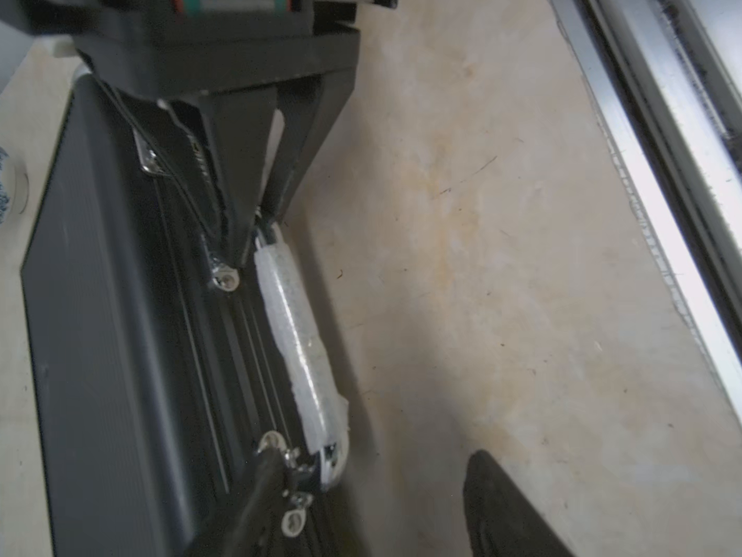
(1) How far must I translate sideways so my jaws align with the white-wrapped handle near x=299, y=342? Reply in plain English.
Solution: The lateral move that lines the hand up with the white-wrapped handle near x=299, y=342 is 2.4 centimetres to the left.
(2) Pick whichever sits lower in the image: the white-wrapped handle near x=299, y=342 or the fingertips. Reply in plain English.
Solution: In the image, the fingertips appear lower than the white-wrapped handle near x=299, y=342.
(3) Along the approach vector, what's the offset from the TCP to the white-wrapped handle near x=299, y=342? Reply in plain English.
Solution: The gripper's remaining advance to be level with the white-wrapped handle near x=299, y=342 is 4.2 centimetres.
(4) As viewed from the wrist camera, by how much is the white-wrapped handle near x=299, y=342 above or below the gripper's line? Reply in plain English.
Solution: In the eye-in-hand camera, the up/down gap between the gripper's aim and the white-wrapped handle near x=299, y=342 is 0.4 centimetres up.
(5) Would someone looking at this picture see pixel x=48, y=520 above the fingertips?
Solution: No.
